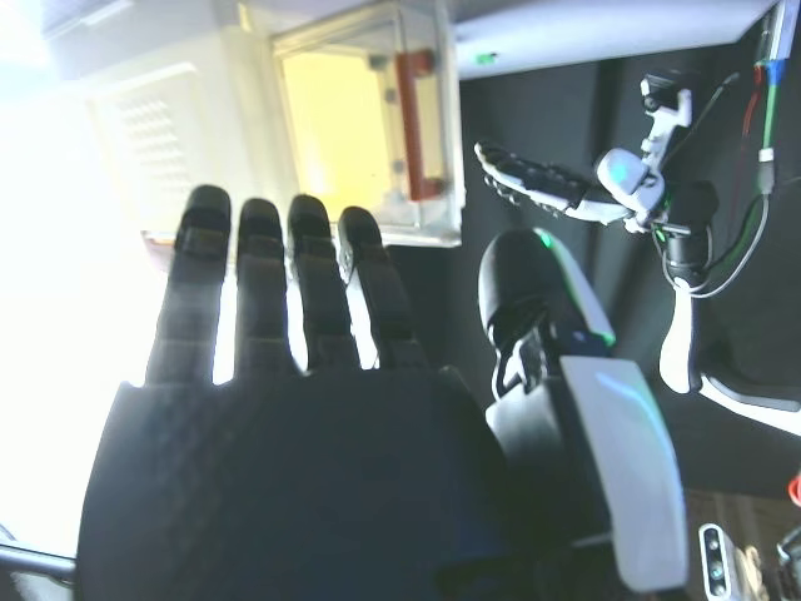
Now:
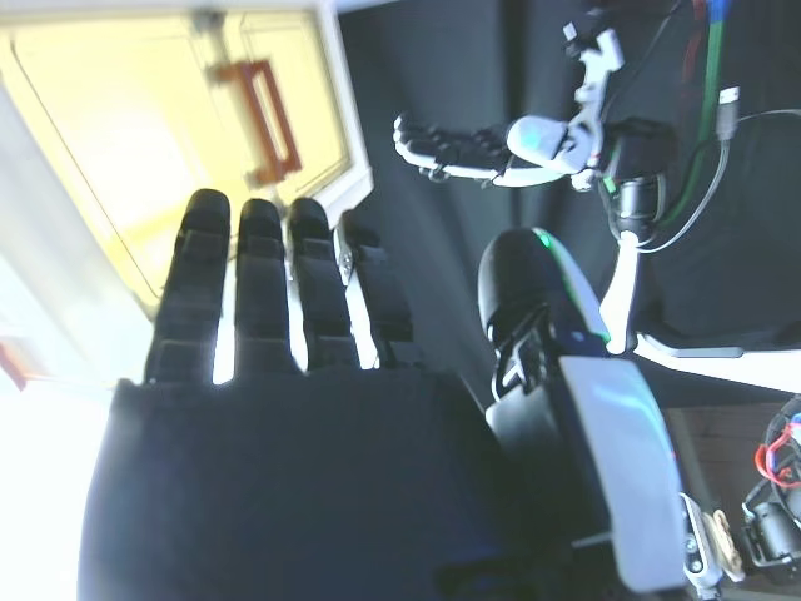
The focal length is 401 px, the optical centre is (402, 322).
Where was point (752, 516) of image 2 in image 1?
[787, 558]
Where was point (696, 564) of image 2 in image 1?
[719, 589]
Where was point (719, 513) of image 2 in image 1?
[752, 550]
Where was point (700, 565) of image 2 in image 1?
[723, 590]
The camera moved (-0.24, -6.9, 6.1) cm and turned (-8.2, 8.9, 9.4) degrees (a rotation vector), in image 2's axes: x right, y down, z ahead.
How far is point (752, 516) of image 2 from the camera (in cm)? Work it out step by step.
Same point in image 1: (787, 558)
Lens distortion: too large to triangulate
Depth by eye ≈ 32.9 cm
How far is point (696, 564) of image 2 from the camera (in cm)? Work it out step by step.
Same point in image 1: (719, 589)
Lens distortion: too large to triangulate
Depth by eye ≈ 31.1 cm
